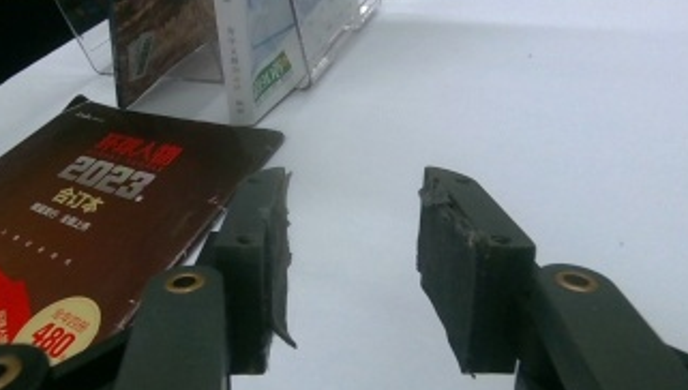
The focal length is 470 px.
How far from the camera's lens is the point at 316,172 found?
267 millimetres

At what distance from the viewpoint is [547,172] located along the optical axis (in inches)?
9.46

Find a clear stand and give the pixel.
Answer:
(331, 13)

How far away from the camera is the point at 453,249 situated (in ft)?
0.279

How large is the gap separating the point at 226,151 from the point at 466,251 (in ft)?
0.769

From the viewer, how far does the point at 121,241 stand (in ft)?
0.811

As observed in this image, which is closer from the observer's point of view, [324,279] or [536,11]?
[324,279]

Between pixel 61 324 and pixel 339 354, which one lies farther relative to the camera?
pixel 61 324

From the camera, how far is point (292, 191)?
25.8cm

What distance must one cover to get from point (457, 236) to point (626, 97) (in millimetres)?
244

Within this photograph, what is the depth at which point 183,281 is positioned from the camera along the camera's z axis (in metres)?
0.072

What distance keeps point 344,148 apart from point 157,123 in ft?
0.482

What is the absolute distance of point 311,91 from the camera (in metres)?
0.331

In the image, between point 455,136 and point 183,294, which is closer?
point 183,294

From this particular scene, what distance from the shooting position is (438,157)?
0.854 feet

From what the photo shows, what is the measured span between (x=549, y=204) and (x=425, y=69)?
0.144 m

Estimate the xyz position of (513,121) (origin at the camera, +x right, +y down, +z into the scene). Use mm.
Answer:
(97, -43, 273)

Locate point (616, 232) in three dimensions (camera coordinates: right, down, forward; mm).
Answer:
(117, 16, 209)
